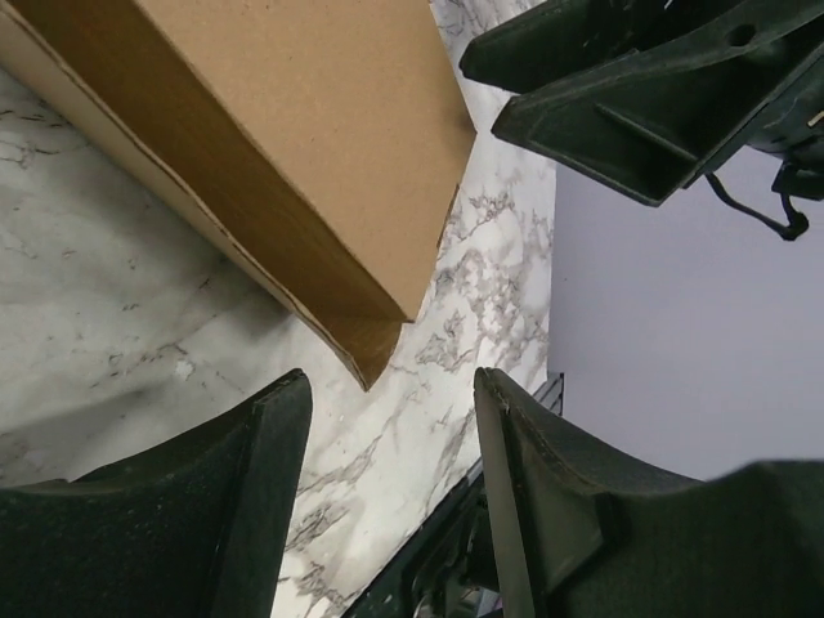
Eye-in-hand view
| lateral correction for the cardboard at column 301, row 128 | 0.8 in to the left. |
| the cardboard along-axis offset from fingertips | 1.1 in. |
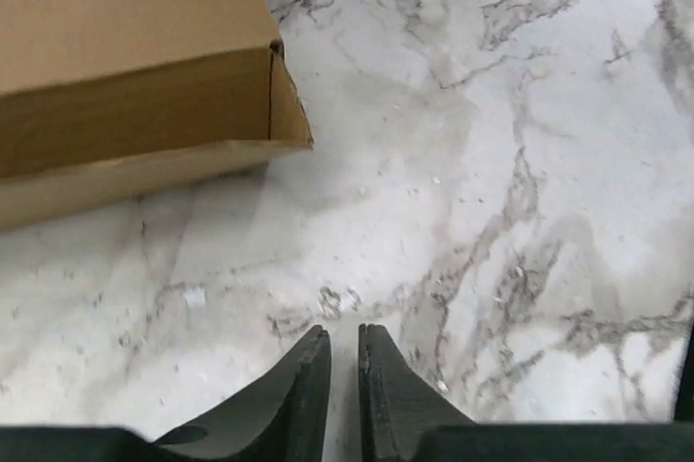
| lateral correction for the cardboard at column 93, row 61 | 2.3 in to the left. |
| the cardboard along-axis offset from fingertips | 1.4 in. |
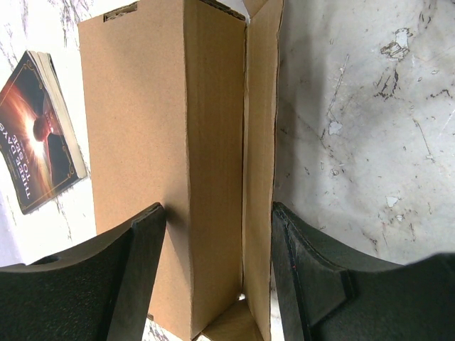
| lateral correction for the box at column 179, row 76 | 0.6 in to the left. |
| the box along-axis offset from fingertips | 1.3 in. |
